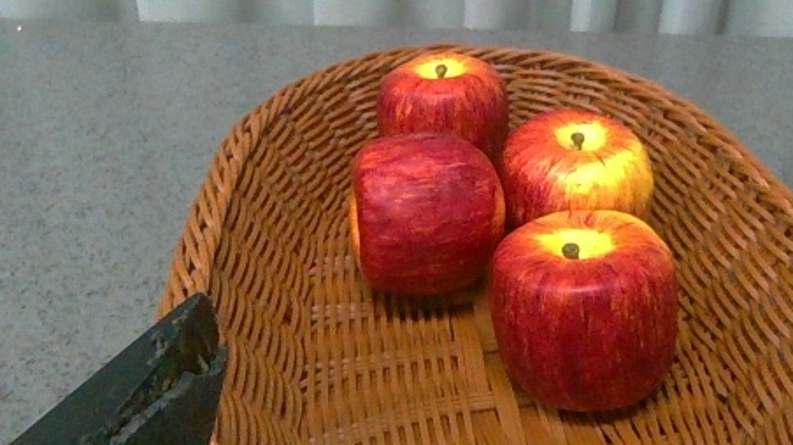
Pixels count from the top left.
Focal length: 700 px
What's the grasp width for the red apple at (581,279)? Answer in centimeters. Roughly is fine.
6

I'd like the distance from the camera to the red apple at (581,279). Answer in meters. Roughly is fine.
0.23

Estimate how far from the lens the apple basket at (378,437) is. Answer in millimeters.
245

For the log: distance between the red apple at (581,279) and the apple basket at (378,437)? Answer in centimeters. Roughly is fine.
9

